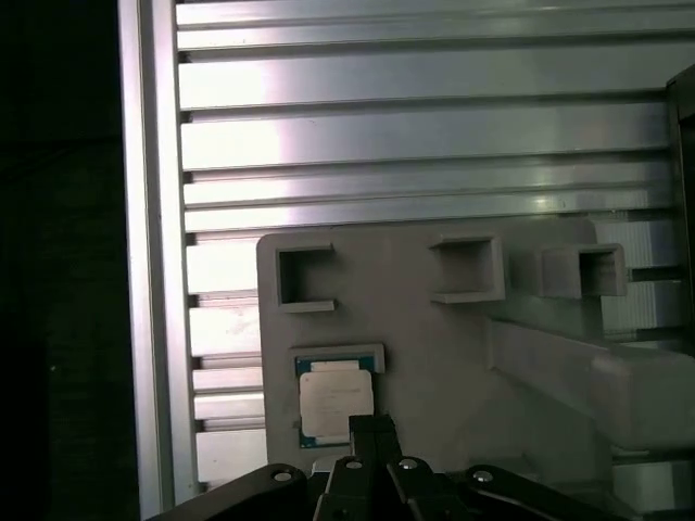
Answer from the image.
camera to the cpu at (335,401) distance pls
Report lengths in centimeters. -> Approximately 25 centimeters
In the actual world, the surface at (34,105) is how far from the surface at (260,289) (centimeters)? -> Approximately 119 centimeters
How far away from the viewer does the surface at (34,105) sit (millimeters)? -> Approximately 1095 millimeters
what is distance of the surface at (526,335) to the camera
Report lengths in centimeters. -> Approximately 22 centimeters
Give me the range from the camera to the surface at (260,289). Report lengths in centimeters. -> Approximately 27 centimeters
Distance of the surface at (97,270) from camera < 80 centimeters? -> No
